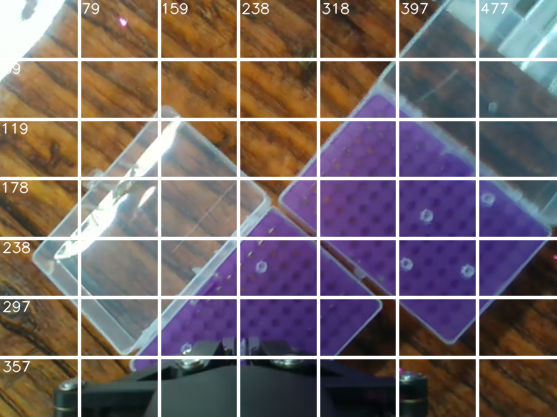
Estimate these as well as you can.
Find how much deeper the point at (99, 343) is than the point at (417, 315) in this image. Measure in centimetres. 5.0
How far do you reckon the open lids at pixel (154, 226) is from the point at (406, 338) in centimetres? 17.4
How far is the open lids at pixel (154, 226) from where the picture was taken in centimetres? 33.1
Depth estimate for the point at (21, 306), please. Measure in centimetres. 33.7
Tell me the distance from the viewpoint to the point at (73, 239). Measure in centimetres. 32.5
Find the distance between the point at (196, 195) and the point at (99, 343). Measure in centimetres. 11.7
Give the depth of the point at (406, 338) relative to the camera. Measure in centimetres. 33.5
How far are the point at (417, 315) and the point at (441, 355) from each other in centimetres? 6.4
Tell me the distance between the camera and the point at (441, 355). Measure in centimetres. 33.5
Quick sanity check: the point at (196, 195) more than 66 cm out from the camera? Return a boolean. false
